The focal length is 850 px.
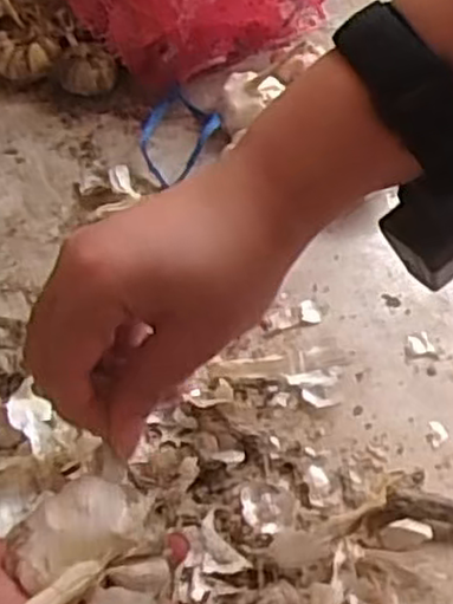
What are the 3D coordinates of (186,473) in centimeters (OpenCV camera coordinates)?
(-2.1, 9.2, 46.6)

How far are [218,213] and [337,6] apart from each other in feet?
1.651

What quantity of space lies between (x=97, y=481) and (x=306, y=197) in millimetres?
124

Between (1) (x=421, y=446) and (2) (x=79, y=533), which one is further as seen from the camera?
(1) (x=421, y=446)

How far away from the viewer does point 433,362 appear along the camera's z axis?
53.1cm

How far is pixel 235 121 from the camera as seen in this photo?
620 mm

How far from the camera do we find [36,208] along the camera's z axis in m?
0.603

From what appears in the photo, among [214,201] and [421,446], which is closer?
[214,201]

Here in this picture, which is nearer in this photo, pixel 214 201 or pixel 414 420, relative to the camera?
pixel 214 201

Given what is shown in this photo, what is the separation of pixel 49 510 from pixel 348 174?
0.153 m

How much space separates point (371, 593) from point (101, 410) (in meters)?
0.212

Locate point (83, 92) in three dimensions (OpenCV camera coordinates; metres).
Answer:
(-0.112, -0.164, 0.658)

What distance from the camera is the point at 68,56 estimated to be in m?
0.647

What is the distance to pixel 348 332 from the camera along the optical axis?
54.5 cm

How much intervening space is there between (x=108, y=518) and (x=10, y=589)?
0.037 meters

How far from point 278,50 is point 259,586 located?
41.3 cm

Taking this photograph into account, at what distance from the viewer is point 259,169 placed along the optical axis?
0.289m

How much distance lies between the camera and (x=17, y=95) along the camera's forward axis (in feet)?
2.181

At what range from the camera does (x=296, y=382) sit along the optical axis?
52.1cm

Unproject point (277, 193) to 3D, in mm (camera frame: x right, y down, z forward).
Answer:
(18, -37, 290)

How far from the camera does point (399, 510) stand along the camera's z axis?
458 millimetres
